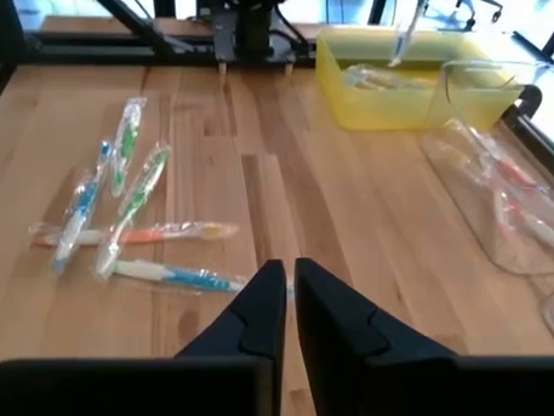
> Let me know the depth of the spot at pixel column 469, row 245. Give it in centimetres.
41.9
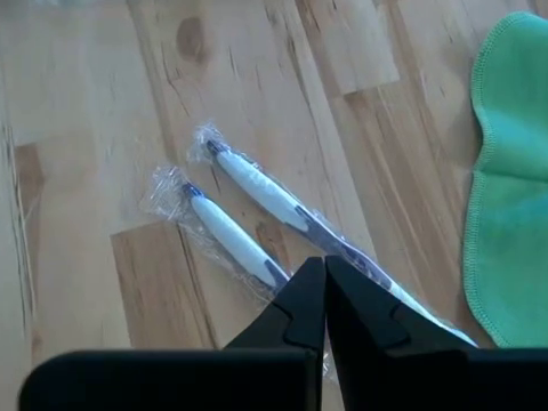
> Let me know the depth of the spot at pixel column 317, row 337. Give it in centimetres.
6.1
